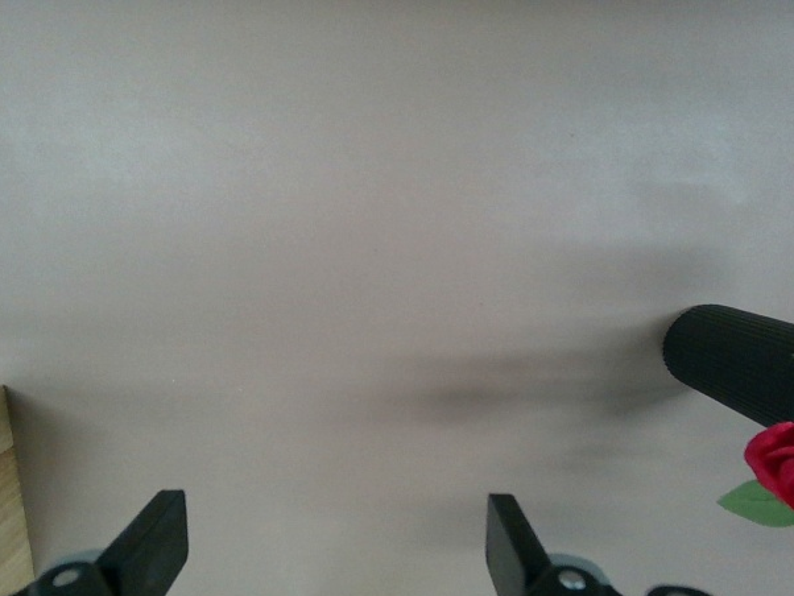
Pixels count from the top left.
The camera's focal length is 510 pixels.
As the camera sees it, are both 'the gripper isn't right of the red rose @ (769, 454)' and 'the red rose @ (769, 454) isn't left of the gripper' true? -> yes
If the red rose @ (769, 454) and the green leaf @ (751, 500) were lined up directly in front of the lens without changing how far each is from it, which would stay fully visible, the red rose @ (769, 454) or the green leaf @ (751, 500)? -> the red rose
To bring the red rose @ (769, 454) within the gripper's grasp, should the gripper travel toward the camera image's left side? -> no
